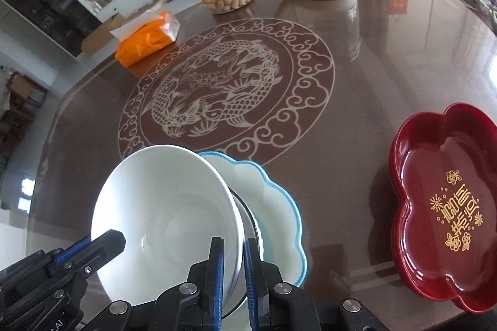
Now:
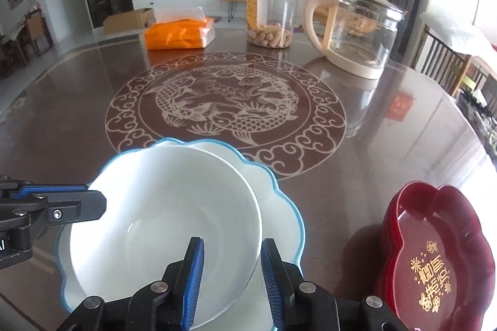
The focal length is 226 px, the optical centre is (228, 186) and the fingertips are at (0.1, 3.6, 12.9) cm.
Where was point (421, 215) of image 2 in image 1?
[434, 145]
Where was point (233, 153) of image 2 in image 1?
[220, 158]
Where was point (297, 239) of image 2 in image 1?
[293, 224]
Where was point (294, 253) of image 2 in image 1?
[293, 237]
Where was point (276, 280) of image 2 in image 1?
[252, 284]
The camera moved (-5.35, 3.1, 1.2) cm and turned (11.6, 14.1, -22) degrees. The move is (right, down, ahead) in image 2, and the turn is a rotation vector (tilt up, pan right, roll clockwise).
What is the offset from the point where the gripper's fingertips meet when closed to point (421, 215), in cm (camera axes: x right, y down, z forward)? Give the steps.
Same point in image 1: (434, 145)
Lens distortion: noticeable, but triangulation still works here
Without the rotation = (434, 145) rotated by (-11.6, -14.1, 22) degrees = (345, 252)
Disparity in x = 345 - 421 = -76 px
Pixels from centre = 345 - 228 = 117 px
Depth = (focal length * move right - pixels from centre * move ahead) / disparity = (226 * (-5.35) - 117 * 1.2) / (-76) = (-1209.1 - 140.4) / (-76) = -1349.5 / (-76) = 17.8 cm
Right of the camera ~ 21.0 cm
Down from the camera ~ 3.2 cm
From the fingertips = (right, down, depth) - fingertips = (21.0, 3.2, 17.8) - (0.1, 3.6, 12.9) = (20.9, -0.4, 4.9) cm
Between the fingers? no
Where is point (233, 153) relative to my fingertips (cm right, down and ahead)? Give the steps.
Same point in image 1: (220, 158)
Lens distortion: small
Without the rotation = (220, 158) rotated by (-11.6, -14.1, 22) degrees = (167, 191)
Disparity in x = 167 - 233 = -66 px
Pixels from centre = 167 - 228 = -61 px
Depth = (focal length * move right - pixels from centre * move ahead) / disparity = (226 * (-5.35) - (-61) * 1.2) / (-66) = (-1209.1 - (-73.2)) / (-66) = -1135.9 / (-66) = 17.2 cm
Right of the camera = (x - centre x) * depth / focal length = (233 - 228) * 17.2 / 226 = 0.4 cm
Down from the camera = (y - centre y) * depth / focal length = (153 - 186) * 17.2 / 226 = -2.5 cm
From the fingertips = (right, down, depth) - fingertips = (0.4, -2.5, 17.2) - (0.1, 3.6, 12.9) = (0.3, -6.1, 4.3) cm
Between the fingers? no
